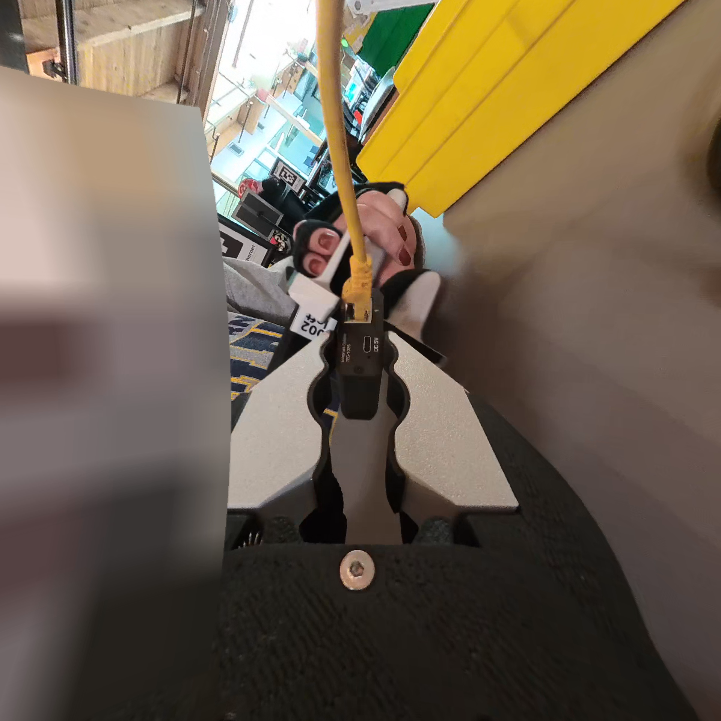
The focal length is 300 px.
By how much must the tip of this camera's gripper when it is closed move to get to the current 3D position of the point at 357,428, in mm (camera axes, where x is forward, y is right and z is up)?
(115, -3, -74)

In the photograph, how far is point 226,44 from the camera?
182.80 inches

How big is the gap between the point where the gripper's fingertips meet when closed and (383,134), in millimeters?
207

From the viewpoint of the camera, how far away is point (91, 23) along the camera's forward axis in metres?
3.089

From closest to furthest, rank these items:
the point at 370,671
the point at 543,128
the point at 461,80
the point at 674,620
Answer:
the point at 370,671
the point at 674,620
the point at 461,80
the point at 543,128

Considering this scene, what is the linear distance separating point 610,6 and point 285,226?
2.594 meters

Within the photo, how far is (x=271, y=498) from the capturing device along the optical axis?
6.5cm

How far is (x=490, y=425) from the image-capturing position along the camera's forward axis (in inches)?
3.27

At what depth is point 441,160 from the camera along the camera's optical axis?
0.885 feet

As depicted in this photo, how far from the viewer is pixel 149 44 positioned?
3.924m

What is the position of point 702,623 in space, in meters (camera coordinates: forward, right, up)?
(0.080, 0.090, -0.069)

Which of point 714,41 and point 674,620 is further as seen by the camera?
point 714,41

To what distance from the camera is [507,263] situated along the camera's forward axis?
0.205m

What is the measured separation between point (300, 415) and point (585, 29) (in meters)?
0.293

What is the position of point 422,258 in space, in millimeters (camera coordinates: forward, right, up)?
(267, 55, 90)

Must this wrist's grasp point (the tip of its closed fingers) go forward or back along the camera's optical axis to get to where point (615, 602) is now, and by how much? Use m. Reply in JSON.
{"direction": "back", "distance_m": 0.104}

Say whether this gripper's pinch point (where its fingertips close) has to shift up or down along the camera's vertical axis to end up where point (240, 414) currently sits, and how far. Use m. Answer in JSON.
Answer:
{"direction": "down", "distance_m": 0.029}

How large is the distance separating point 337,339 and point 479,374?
0.312ft

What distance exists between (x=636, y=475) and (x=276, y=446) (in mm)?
120

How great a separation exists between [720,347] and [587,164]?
14.6cm

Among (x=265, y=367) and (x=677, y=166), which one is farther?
(x=265, y=367)

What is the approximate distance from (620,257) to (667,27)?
0.559 feet

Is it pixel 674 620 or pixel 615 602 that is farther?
pixel 674 620

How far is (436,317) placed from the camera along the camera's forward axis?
0.810 feet

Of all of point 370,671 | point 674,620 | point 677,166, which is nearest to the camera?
point 370,671

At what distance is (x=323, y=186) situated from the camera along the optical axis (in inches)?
169.43

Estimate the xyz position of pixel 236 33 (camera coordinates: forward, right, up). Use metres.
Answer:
(4.569, -1.880, 4.932)
